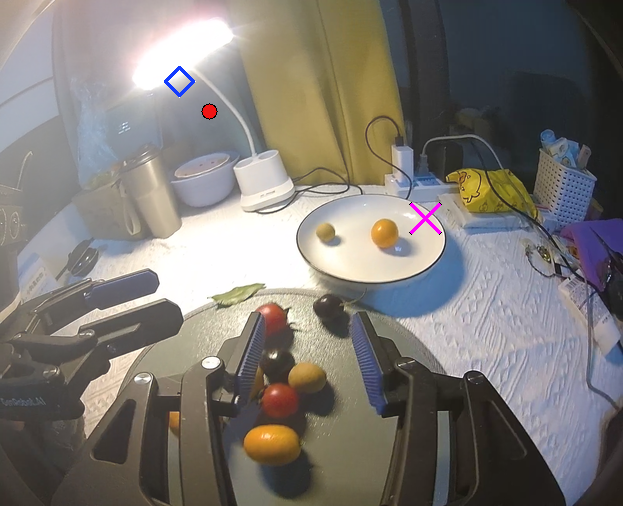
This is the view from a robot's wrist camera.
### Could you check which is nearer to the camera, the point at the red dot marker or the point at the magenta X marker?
The point at the magenta X marker

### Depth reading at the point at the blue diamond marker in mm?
Roughly 378 millimetres

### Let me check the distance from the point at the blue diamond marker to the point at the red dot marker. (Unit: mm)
Roughly 115 millimetres

